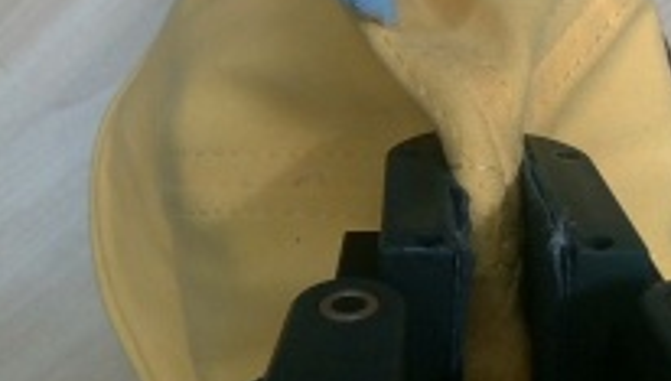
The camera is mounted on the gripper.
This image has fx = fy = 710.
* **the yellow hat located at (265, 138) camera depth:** 143 mm
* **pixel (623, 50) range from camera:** 134 mm
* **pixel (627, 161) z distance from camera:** 137 mm
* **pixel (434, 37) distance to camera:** 111 mm
